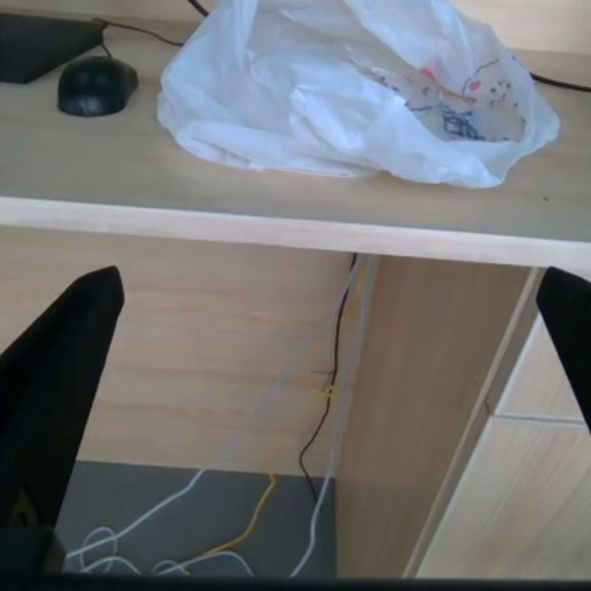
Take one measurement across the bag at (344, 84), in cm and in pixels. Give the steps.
Real size: about 27.4 cm
Endpoints: (164, 70), (544, 100)
Apparent size = sqrt((544 - 164)^2 + (100 - 70)^2) = 381 px
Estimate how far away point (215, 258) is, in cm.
85.3
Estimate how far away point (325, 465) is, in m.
1.132
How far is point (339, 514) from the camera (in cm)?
103.8
